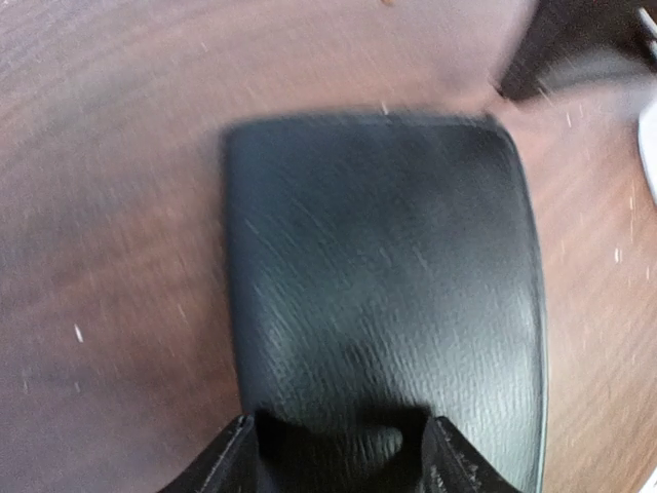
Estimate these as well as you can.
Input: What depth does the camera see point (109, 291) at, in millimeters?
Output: 111 mm
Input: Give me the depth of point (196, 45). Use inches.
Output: 5.3 in
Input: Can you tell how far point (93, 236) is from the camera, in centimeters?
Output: 11.3 cm
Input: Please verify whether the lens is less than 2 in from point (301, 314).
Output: no
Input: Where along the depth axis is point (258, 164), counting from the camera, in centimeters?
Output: 10.8 cm
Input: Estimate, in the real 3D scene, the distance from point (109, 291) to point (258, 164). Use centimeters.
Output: 7.5 cm
